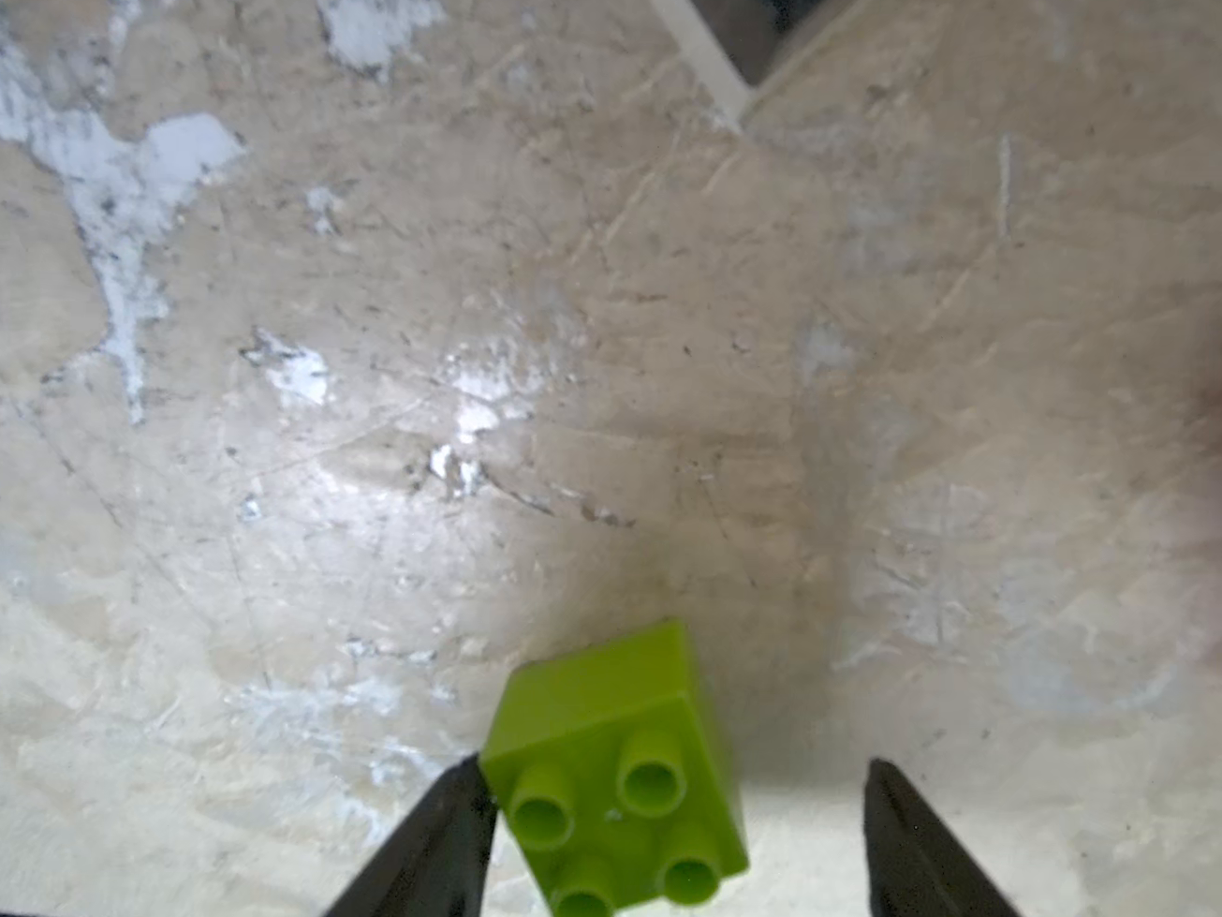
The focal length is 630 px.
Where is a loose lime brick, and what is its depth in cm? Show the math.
Pixel: (617, 776)
Edges: (501, 819), (722, 749)
Size in pixels = sqrt((722 - 501)^2 + (819 - 749)^2) = 232 px
Real size ≈ 3.1 cm
Depth = focal length * real size / size in pixels = 630 * 3.1 / 232 = 8.4 cm
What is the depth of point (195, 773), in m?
0.113
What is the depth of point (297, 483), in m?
0.099
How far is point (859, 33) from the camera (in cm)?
8.4
